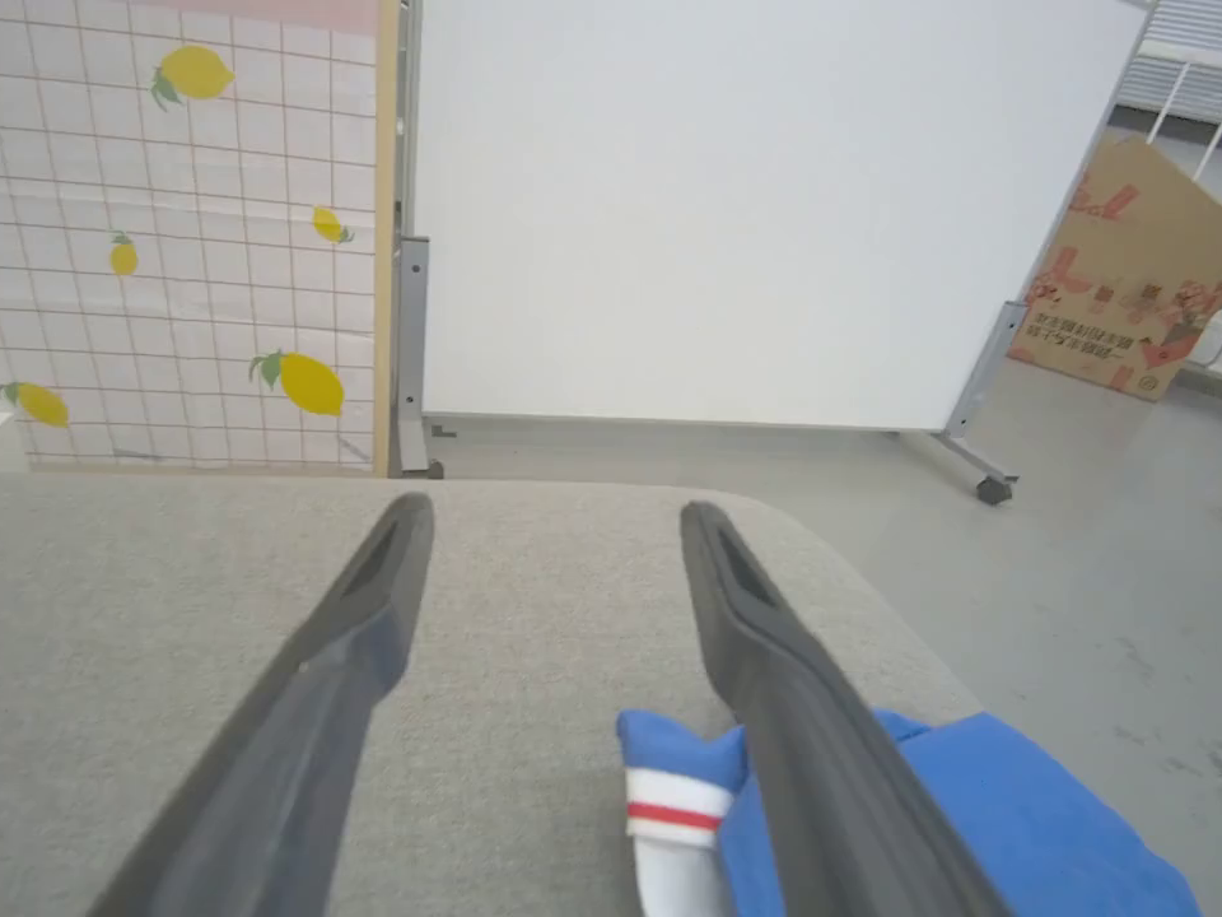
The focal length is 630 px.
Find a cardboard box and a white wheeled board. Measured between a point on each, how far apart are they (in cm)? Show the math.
Cardboard box: pixel (1146, 279), depth ~ 174.4 cm
White wheeled board: pixel (738, 218), depth ~ 95.5 cm
Offset in the image plane ~ 148.4 cm
Depth offset = 174.4 - 95.5 = 78.9 cm
Straight-line distance = sqrt(offset in the image plane**2 + depth offset**2) = sqrt(148.4**2 + 78.9**2) = 168.1 cm
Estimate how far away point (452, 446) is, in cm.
106.3
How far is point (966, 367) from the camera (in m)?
1.171
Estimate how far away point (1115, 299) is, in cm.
179.8
